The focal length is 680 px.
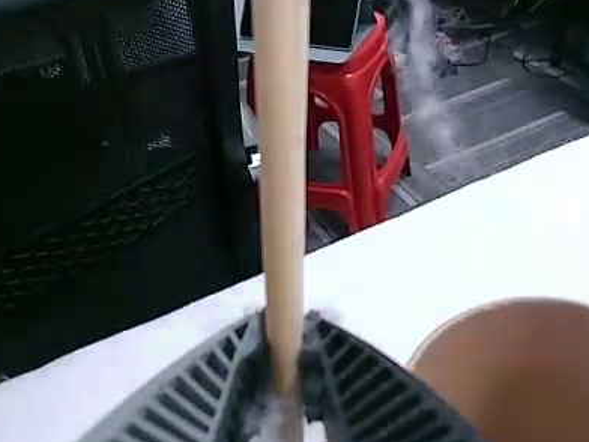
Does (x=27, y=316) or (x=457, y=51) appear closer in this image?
(x=27, y=316)

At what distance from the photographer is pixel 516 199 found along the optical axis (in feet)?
1.50

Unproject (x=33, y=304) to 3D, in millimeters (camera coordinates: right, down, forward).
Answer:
(-233, 74, 618)

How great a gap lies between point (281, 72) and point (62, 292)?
56.1 centimetres

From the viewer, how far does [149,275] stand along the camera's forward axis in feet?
2.19

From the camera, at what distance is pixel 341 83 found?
3.500 ft

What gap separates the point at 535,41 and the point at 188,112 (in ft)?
4.29

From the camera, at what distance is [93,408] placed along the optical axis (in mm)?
367

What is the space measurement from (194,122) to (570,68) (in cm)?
122.7

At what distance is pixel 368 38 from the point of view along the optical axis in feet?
3.58

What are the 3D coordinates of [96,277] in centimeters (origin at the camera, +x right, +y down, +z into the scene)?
(-18.2, 5.2, 63.6)

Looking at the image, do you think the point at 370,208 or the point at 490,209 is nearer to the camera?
the point at 490,209

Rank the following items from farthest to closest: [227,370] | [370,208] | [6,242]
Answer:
[370,208] → [6,242] → [227,370]

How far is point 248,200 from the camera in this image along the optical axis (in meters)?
0.67

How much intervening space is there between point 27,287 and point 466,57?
1.28m

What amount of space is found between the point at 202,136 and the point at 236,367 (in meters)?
0.50

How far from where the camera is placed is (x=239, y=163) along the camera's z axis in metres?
0.63

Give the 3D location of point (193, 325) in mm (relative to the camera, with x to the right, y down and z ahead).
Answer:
(-59, 61, 401)

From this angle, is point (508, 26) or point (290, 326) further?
point (508, 26)

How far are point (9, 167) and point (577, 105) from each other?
126.2 cm

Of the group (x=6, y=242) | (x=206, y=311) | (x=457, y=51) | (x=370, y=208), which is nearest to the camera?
(x=206, y=311)

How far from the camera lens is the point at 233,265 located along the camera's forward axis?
2.328 feet

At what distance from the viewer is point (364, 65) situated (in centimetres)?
107.7
